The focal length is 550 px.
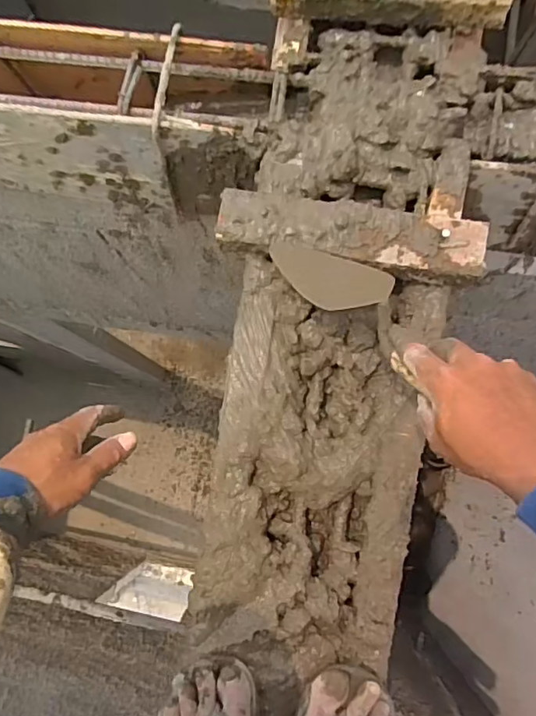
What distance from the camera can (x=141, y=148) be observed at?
0.68 meters

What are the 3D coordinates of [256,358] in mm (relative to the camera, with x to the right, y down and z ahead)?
(-13, 4, 597)

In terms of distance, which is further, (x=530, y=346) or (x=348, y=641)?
(x=530, y=346)

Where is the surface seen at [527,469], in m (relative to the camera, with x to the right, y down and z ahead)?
(0.172, 0.075, 0.363)

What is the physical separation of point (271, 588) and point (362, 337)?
0.28m

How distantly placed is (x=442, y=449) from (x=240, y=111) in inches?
19.57

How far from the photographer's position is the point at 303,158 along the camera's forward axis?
2.027 ft

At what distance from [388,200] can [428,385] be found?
271mm

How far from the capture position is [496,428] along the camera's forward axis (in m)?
0.39

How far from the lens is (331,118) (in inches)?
24.32

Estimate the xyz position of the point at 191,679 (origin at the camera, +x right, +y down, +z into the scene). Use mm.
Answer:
(-77, 327, 518)

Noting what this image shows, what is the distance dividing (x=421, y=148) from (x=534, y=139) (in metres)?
0.12

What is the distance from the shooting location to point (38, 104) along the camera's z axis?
0.64 metres

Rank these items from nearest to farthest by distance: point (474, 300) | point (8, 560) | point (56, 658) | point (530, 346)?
1. point (8, 560)
2. point (474, 300)
3. point (530, 346)
4. point (56, 658)

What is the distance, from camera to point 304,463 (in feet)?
1.87

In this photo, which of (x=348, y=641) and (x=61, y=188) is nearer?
(x=348, y=641)

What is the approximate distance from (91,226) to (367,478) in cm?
66.8

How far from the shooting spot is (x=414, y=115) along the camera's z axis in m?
0.61

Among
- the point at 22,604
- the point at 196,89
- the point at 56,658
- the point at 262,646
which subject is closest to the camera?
the point at 262,646

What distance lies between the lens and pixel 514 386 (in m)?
0.41

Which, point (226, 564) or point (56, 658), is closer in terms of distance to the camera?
point (226, 564)

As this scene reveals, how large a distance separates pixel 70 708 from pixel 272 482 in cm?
162.9

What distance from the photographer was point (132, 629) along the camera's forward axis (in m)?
2.35
